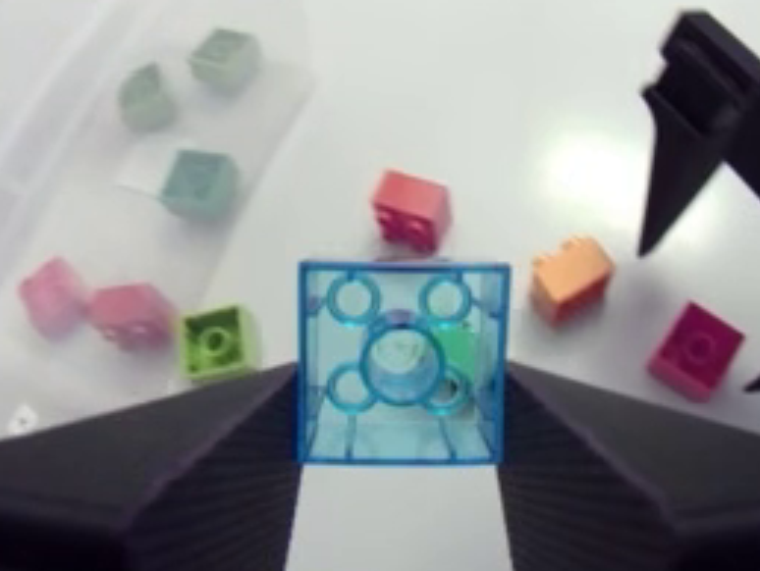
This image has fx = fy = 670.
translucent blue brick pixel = (405, 360)
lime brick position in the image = (216, 337)
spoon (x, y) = Can't see any spoon.
